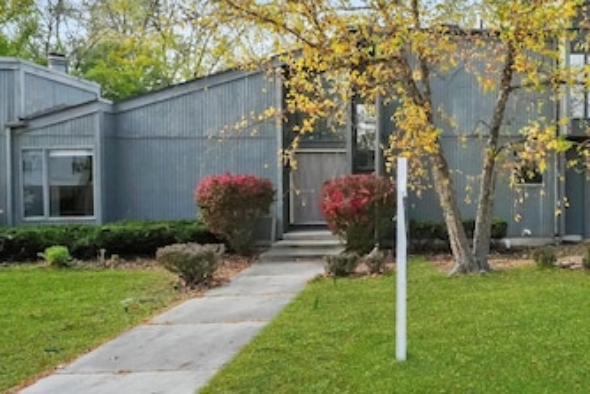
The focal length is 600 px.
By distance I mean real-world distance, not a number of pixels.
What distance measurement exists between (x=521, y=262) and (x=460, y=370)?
625 centimetres

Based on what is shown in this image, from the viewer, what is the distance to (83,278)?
1026 cm

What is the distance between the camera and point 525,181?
12465 millimetres

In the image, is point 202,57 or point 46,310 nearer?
point 46,310

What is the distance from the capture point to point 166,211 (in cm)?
1364

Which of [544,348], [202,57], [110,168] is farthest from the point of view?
[202,57]

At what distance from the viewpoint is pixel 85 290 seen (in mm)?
9198

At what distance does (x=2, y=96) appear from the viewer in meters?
13.8

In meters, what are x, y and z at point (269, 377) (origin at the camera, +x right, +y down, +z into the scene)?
(-0.18, 1.39, 4.71)

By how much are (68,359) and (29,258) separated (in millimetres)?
7250

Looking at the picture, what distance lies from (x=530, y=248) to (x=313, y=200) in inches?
191

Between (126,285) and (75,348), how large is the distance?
133 inches

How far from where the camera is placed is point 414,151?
8691mm

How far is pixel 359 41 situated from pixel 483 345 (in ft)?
14.8

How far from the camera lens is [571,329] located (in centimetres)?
540

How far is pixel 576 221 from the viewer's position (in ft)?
42.8

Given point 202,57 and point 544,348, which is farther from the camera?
point 202,57

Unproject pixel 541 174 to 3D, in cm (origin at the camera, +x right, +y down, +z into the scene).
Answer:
(531, -50, 1252)

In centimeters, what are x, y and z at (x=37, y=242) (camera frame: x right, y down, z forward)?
(-485, 88, 1220)

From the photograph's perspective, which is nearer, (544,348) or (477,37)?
(544,348)

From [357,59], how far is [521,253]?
5630 mm

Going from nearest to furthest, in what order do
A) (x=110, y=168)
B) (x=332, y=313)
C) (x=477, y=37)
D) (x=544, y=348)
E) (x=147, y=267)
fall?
1. (x=544, y=348)
2. (x=332, y=313)
3. (x=477, y=37)
4. (x=147, y=267)
5. (x=110, y=168)

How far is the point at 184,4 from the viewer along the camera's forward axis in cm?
884
